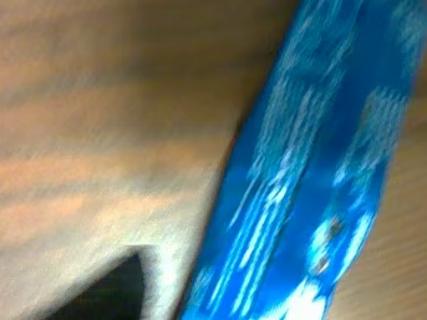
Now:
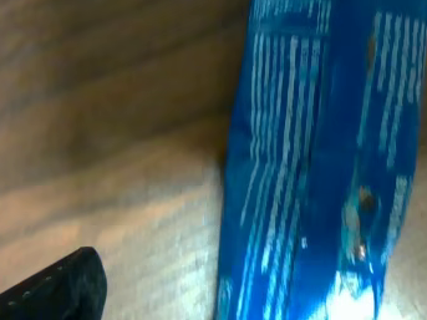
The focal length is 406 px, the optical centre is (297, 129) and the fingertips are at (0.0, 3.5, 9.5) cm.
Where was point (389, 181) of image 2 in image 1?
[356, 215]
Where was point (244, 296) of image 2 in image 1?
[220, 286]
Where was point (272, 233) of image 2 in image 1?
[255, 236]
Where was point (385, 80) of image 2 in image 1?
[369, 137]
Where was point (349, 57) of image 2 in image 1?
[347, 117]
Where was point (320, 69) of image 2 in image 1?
[324, 119]
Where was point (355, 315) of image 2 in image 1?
[308, 316]
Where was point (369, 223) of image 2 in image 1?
[334, 243]
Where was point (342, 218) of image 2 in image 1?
[314, 236]
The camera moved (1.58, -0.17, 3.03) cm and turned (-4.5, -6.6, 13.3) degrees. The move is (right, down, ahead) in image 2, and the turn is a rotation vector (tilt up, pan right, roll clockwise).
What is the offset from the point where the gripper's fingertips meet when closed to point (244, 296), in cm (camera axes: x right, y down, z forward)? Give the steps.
Match in image 1: (220, 286)
Lens distortion: small
Without the rotation = (220, 286) rotated by (4.5, 6.6, -13.3) degrees = (302, 257)
Parallax in x = 302 - 244 = 58 px
Pixels from centre = 302 - 297 = 5 px
Depth = (focal length * move right - pixels from centre * move ahead) / parallax = (406 * 1.58 - 5 * 3.03) / 58 = (641.48 - 15.15) / 58 = 626.33 / 58 = 10.8 cm
Right of the camera = (x - centre x) * depth / focal length = (244 - 297) * 10.8 / 406 = -1.4 cm
Down from the camera = (y - centre y) * depth / focal length = (296 - 129) * 10.8 / 406 = 4.4 cm
Offset = (right, down, depth) - fingertips = (-1.4, 4.4, 10.8) - (0.0, 3.5, 9.5) = (-1.4, 0.9, 1.3) cm
Between the fingers? maybe
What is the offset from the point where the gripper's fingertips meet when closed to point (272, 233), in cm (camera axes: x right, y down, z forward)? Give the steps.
Match in image 1: (255, 236)
Lens distortion: small
Without the rotation = (255, 236) rotated by (4.5, 6.6, -13.3) degrees = (323, 204)
Parallax in x = 323 - 272 = 51 px
Pixels from centre = 323 - 297 = 26 px
Depth = (focal length * move right - pixels from centre * move ahead) / parallax = (406 * 1.58 - 26 * 3.03) / 51 = (641.48 - 78.78) / 51 = 562.7 / 51 = 11.0 cm
Right of the camera = (x - centre x) * depth / focal length = (272 - 297) * 11.0 / 406 = -0.7 cm
Down from the camera = (y - centre y) * depth / focal length = (233 - 129) * 11.0 / 406 = 2.8 cm
Offset = (right, down, depth) - fingertips = (-0.7, 2.8, 11.0) - (0.0, 3.5, 9.5) = (-0.7, -0.7, 1.5) cm
Between the fingers? no
